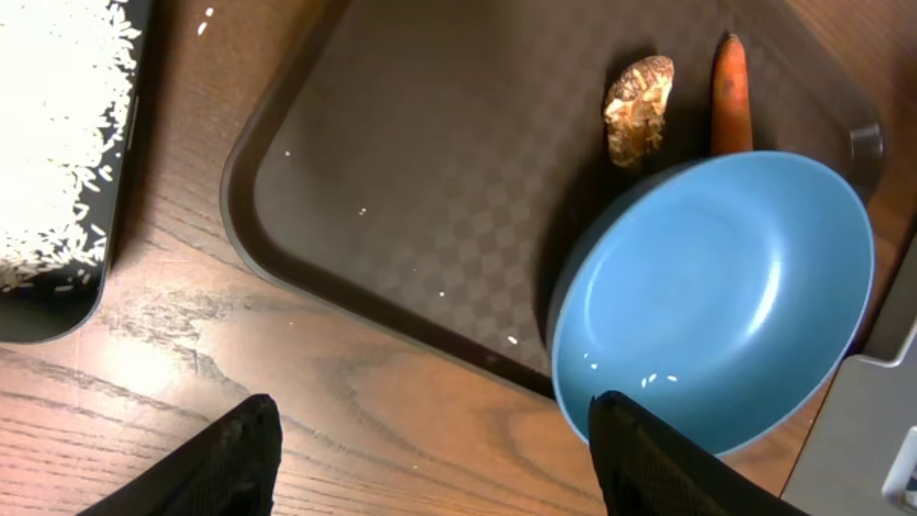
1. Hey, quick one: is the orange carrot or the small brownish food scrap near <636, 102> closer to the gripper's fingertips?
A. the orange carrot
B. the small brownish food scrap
B
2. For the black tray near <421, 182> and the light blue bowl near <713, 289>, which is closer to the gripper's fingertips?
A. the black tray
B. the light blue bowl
A
